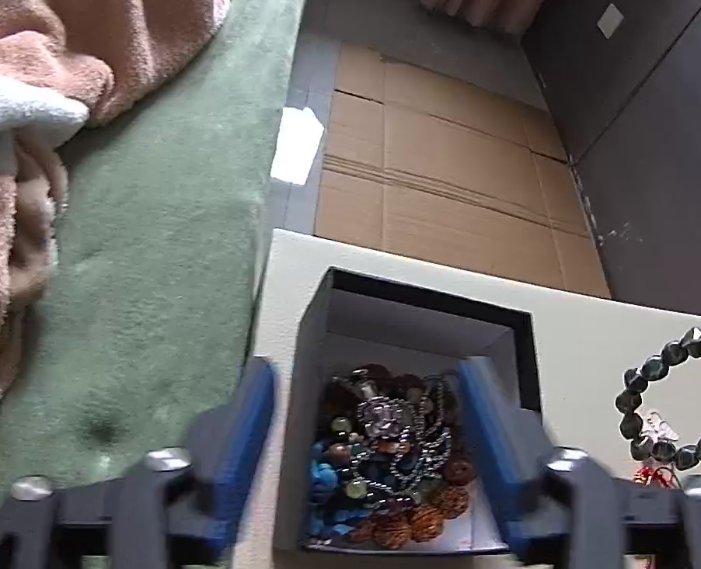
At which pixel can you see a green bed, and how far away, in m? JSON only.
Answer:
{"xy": [175, 202], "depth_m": 0.263}

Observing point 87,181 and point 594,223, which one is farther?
point 594,223

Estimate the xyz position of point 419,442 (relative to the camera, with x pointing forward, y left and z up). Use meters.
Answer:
(0.209, -0.031, -0.073)

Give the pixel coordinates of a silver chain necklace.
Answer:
[408, 435]

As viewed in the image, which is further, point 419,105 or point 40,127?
point 419,105

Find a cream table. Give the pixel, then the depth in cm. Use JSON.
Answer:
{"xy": [610, 327], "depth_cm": 32.2}

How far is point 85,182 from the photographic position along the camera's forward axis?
249 mm

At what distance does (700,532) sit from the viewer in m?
0.055

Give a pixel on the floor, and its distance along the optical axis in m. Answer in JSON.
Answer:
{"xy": [439, 164], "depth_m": 1.052}

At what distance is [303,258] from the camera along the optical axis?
0.273 metres

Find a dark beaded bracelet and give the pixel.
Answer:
[699, 389]

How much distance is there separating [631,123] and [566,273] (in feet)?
1.403

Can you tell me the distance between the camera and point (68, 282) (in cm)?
21.8

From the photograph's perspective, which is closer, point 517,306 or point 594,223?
point 517,306

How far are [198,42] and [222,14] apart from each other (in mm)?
52

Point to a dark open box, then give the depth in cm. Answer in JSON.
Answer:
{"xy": [497, 338], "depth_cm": 24.0}

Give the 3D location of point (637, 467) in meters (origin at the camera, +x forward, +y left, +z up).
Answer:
(0.266, -0.193, -0.129)

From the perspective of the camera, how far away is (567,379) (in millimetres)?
288

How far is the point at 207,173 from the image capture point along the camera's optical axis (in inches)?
11.13

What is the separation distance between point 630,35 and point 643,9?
0.276ft

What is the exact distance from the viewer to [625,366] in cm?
30.7

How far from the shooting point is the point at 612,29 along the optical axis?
3.474 ft

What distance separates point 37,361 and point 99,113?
160 millimetres
